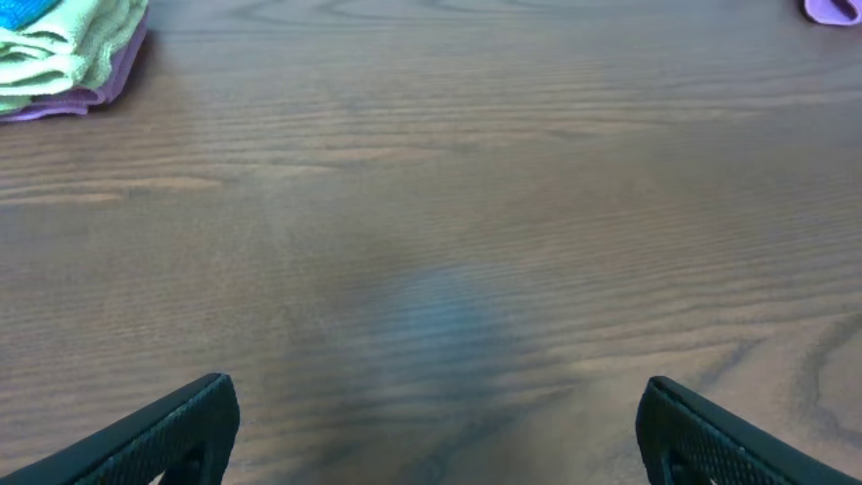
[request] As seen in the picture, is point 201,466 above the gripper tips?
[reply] No.
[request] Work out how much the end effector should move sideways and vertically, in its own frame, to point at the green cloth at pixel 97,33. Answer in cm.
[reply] You'd move 24 cm left and 7 cm up.
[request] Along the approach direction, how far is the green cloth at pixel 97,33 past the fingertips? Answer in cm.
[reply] About 27 cm along the axis.
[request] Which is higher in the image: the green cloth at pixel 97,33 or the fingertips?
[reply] In the image, the green cloth at pixel 97,33 appears higher than the fingertips.
